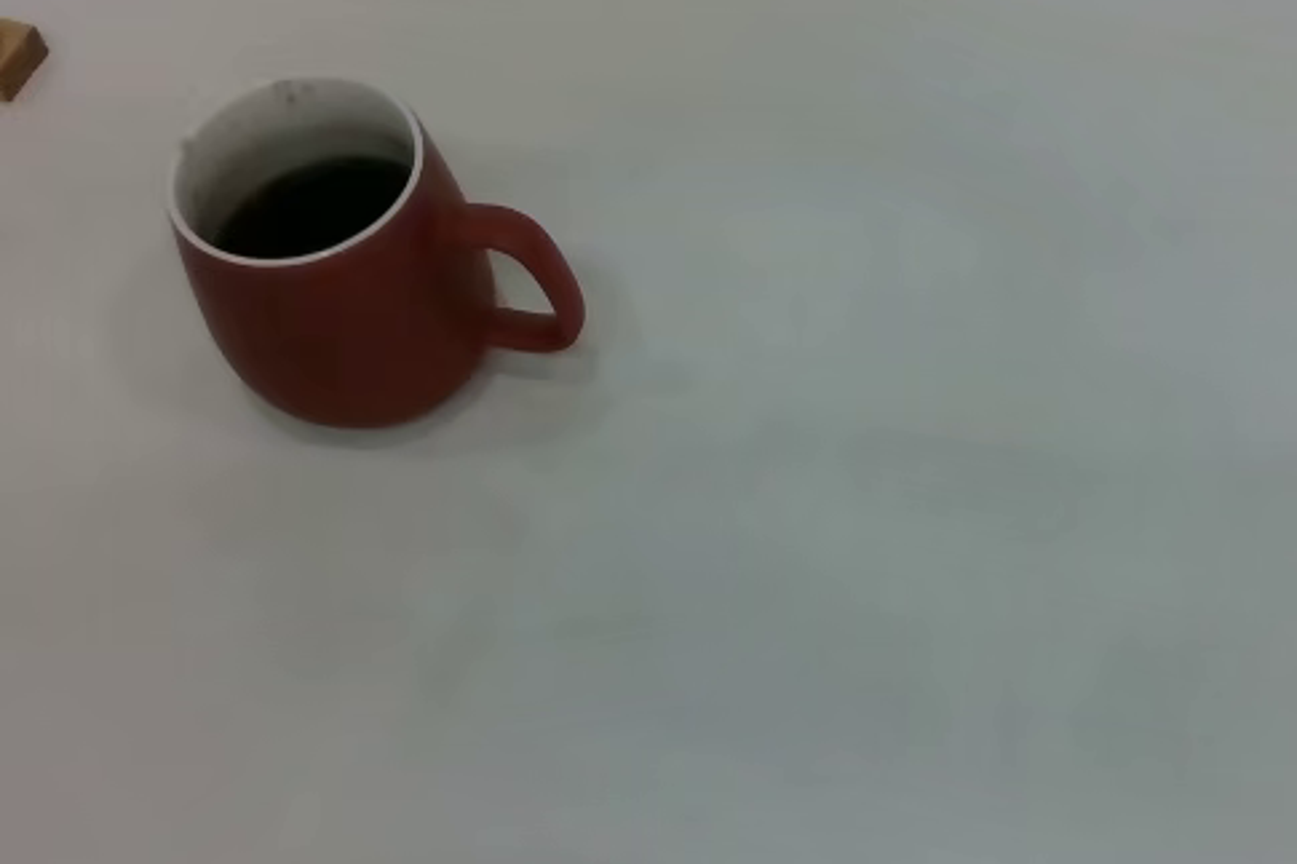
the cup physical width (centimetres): 9.4
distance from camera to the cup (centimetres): 50.5
